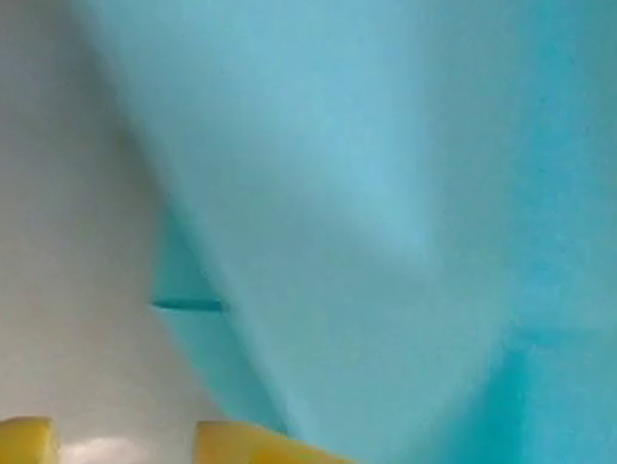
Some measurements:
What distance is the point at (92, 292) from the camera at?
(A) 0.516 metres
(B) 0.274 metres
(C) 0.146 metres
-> (C)
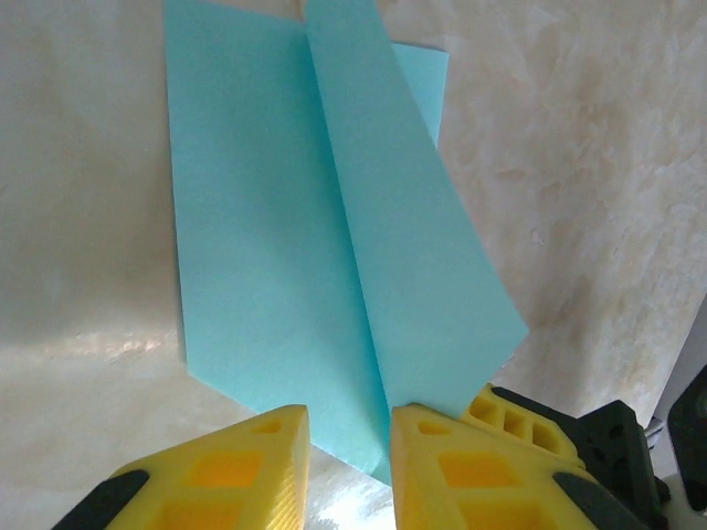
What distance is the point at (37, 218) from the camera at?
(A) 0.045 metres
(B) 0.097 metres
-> (B)
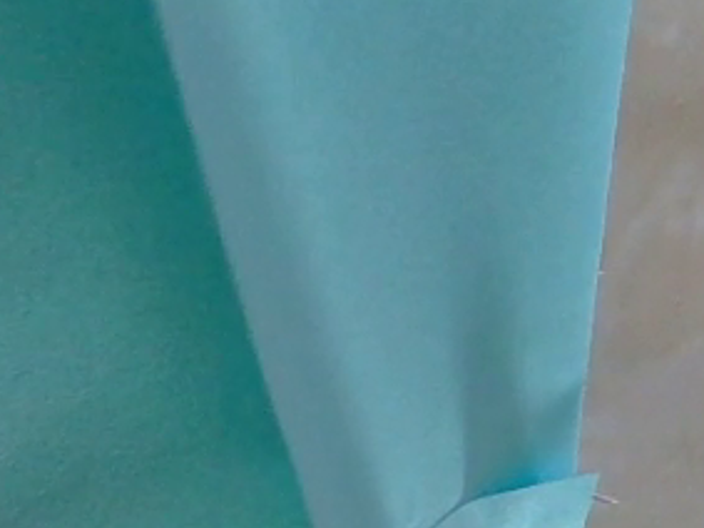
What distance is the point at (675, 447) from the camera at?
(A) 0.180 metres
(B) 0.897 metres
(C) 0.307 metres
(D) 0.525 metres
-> (A)
